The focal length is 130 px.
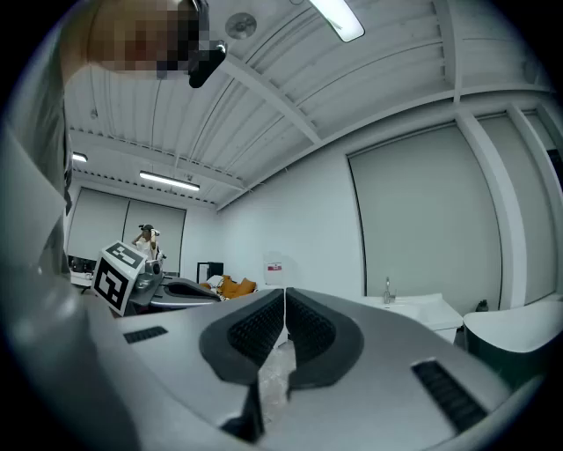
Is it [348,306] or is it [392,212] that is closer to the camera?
[348,306]

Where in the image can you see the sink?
(424,308)

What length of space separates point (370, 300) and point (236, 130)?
262.0 cm

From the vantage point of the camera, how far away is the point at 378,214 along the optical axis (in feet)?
4.238

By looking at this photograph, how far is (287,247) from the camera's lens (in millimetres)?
1954

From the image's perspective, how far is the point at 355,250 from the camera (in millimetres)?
1279

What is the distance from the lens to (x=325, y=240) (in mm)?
1541

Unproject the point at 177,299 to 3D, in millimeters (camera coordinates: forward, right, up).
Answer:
(150, -155, -108)

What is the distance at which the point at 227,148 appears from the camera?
1.915 meters

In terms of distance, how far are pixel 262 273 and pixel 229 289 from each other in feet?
3.320

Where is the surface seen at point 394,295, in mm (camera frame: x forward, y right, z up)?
(888, 983, -618)

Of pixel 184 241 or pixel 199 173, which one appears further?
pixel 184 241

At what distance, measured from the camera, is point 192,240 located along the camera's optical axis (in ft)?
12.011

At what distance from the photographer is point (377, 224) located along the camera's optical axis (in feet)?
4.217

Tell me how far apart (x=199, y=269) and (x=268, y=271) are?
2303mm

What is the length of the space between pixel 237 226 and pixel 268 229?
50.15 inches

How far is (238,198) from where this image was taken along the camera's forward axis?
3468 millimetres

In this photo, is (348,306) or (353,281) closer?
(348,306)
